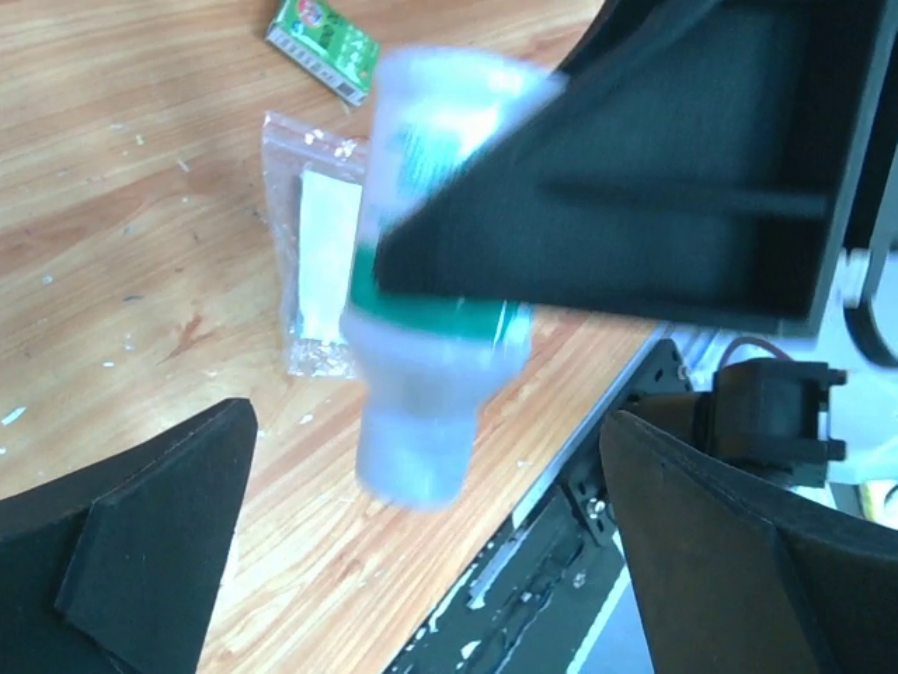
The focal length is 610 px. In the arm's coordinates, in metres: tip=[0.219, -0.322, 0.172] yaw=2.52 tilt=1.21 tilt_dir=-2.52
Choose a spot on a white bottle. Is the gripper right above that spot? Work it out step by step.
White bottle: pixel (439, 350)
Going straight down, the gripper lands at: (424, 418)
Gap right in the image ≈ -0.016 m, ignoring height (the point only appears right of the landing spot because of the viewpoint)
Gap up in the image ≈ 0.011 m
Image right, in the arm's axes = (cos(yaw), sin(yaw)) = (cos(2.52), sin(2.52)) = (-0.813, 0.582)
Image up, in the arm's axes = (-sin(yaw), cos(yaw)) = (-0.582, -0.813)
Move = gap right × image right + gap up × image up = -0.016 × (-0.813, 0.582) + 0.011 × (-0.582, -0.813) = (0.007, -0.018) m
New position = tip + move = (0.219, -0.322) + (0.007, -0.018) = (0.226, -0.340) m
Length of the move = √(0.007² + (-0.018)²) = 0.019 m
Lined up (within 0.02 m)? 0.019 < 0.02, so yes
